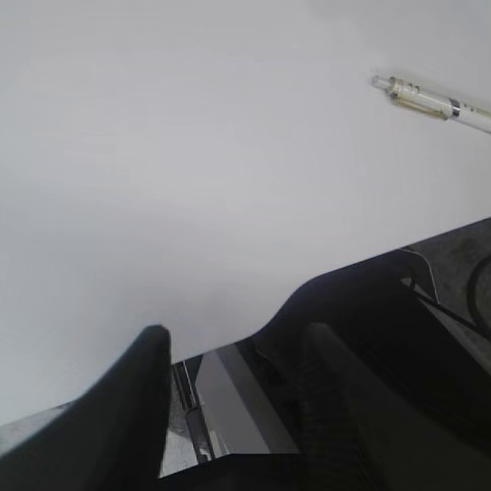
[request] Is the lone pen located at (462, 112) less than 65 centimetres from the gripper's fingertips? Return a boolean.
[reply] true
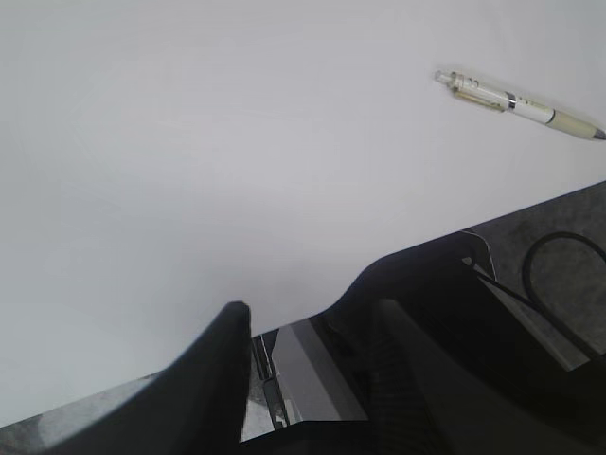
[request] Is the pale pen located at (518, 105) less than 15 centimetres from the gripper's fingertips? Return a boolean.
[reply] false
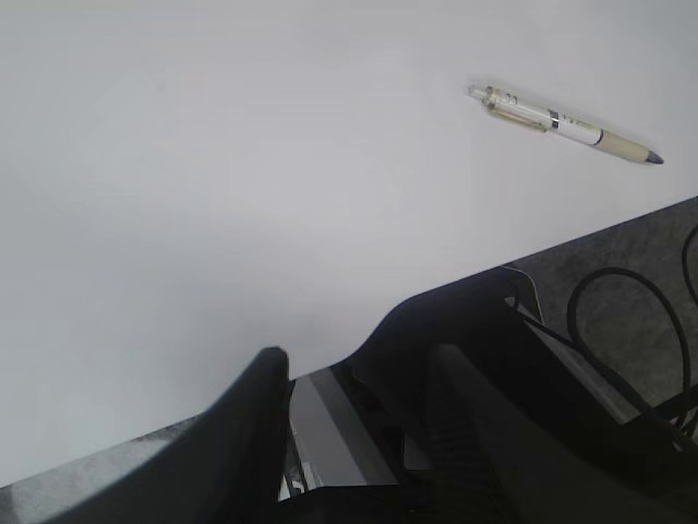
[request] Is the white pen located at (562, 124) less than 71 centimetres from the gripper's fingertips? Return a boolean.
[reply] true
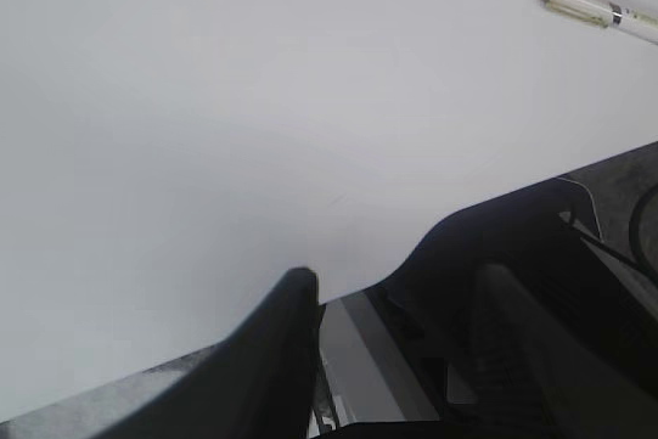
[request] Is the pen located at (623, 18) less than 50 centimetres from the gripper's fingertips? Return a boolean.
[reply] true
